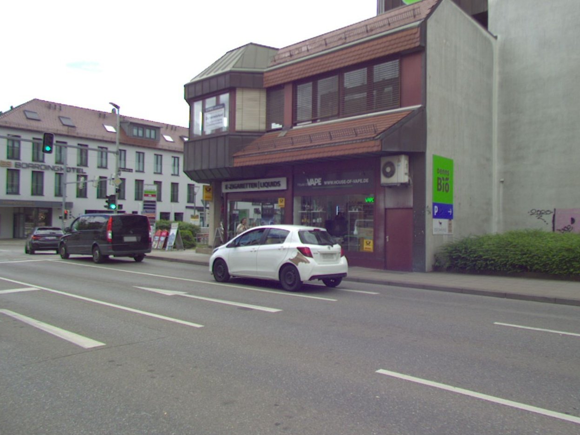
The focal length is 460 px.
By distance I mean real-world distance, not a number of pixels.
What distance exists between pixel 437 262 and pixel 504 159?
6457mm

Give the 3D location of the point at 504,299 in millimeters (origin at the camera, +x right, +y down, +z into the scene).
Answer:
(4720, 1743, 9987)

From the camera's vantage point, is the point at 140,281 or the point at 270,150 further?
the point at 270,150

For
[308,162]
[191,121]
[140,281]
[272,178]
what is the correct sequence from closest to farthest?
[140,281] < [308,162] < [272,178] < [191,121]

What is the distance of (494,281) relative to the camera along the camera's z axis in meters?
12.5

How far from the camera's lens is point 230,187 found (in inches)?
805

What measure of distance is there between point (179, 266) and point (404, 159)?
9.72m

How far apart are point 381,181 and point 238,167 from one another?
246 inches

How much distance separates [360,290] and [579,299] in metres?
4.76

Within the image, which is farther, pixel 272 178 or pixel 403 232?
pixel 272 178

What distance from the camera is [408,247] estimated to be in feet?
47.6

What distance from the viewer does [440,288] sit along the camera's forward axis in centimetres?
1104

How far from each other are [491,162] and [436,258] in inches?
234

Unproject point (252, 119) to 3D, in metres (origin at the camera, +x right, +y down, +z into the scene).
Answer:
(-1.50, -3.93, 19.05)

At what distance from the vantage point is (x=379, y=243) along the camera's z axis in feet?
49.9

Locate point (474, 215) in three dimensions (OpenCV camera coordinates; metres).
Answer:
(6.90, -0.06, 16.92)

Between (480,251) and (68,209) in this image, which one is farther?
(68,209)

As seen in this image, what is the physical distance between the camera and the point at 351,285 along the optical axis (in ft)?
36.3

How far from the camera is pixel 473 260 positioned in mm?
13410

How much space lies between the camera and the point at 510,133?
1807cm

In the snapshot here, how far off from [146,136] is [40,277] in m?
45.0

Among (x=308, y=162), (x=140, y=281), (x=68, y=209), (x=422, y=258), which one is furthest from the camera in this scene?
(x=68, y=209)

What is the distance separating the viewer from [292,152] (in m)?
16.5
